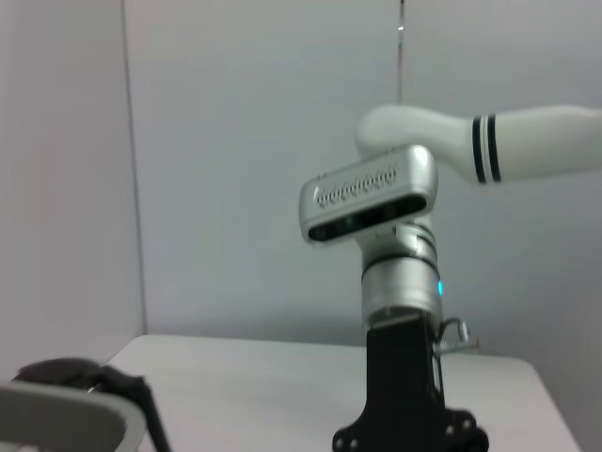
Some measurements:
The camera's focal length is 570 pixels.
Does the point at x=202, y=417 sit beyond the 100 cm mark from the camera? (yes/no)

No

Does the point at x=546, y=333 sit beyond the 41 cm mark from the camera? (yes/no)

Yes

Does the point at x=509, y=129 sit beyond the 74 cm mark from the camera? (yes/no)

No

